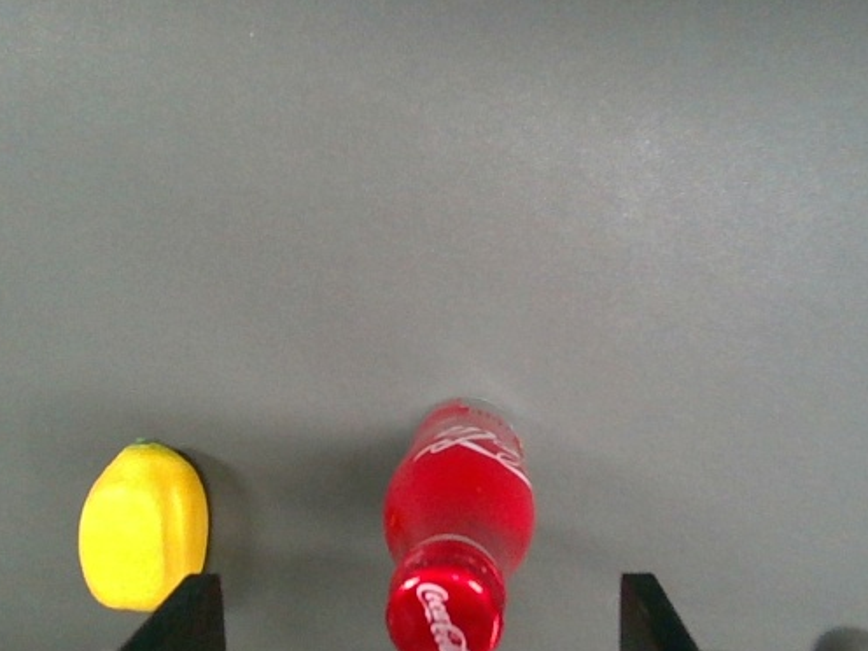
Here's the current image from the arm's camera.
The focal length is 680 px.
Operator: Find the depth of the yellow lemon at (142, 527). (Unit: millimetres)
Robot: 294
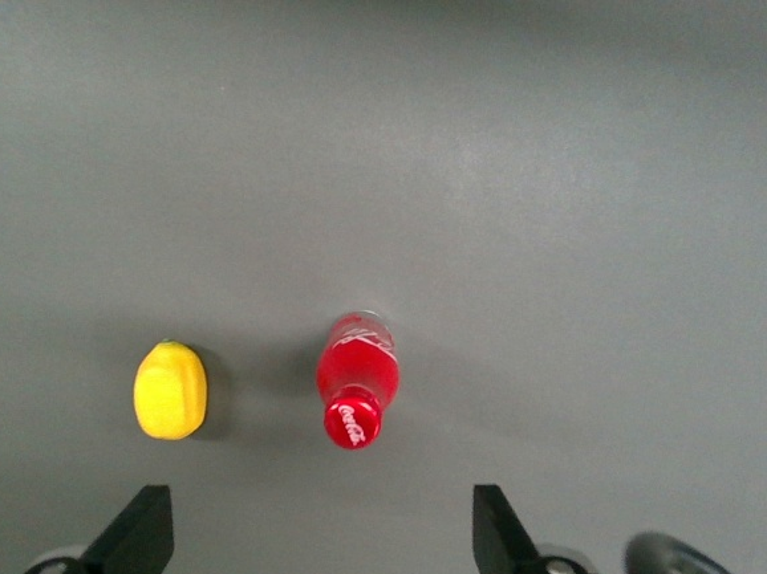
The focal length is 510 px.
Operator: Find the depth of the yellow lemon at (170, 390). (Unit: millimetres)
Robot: 384
